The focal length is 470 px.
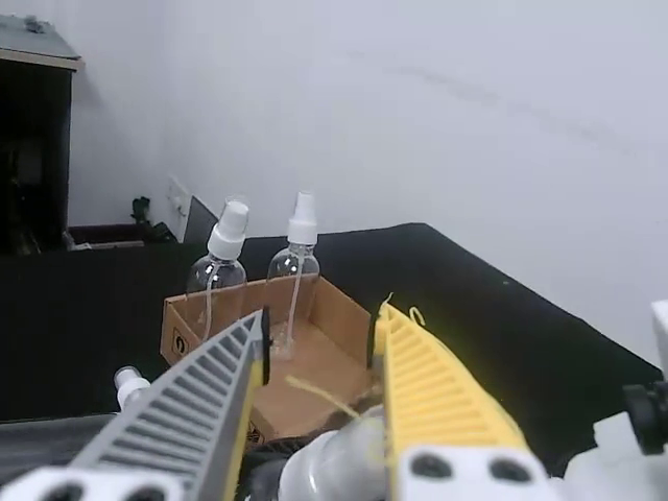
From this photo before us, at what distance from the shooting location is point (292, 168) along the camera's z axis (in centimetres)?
107.5

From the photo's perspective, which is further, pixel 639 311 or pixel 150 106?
pixel 150 106

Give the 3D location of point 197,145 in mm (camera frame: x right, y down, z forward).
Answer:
(-359, -290, 1376)

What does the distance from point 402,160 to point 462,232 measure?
173mm

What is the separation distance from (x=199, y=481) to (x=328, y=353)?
1.315 feet

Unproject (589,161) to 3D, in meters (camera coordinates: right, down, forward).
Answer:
(0.355, -0.112, 0.633)

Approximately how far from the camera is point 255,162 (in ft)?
3.863

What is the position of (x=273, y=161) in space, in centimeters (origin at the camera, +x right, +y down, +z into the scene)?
(-11.3, -20.0, 111.9)

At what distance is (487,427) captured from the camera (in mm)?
85

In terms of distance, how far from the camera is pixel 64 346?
1.326ft

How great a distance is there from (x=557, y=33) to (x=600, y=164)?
18.7cm

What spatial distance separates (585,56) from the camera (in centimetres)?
62.4

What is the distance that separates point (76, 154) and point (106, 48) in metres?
0.347

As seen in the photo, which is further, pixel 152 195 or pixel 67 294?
pixel 152 195

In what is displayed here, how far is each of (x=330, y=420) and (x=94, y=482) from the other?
345mm

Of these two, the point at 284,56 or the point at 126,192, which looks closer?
the point at 284,56

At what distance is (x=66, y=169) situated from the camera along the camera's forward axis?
5.032 ft

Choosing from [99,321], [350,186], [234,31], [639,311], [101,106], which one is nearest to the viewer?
[99,321]

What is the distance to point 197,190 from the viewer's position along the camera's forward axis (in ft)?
4.654

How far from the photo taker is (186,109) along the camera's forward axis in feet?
4.582

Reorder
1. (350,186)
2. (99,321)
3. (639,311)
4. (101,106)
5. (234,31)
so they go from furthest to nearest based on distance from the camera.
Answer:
(101,106), (234,31), (350,186), (639,311), (99,321)

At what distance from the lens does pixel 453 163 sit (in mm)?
782

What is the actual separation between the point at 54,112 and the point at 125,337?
51.82 inches
